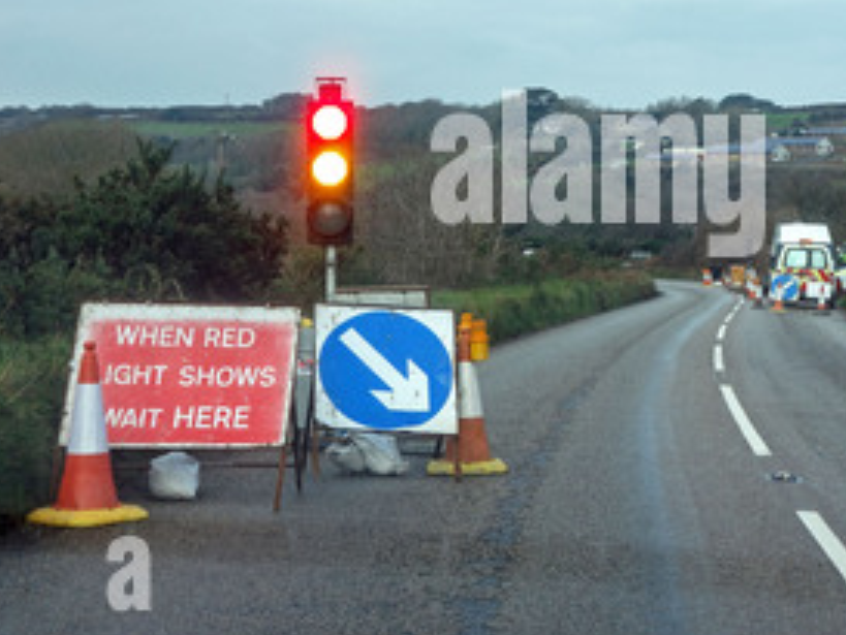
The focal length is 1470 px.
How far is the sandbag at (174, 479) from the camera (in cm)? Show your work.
Edges: (147, 476), (200, 476)
Actual span ≈ 32.8 cm
Span in pixels = 200 - 147 = 53 px
Distance = focal length · actual span / span in pixels = 1470 · 32.8 / 53 = 909.7 cm
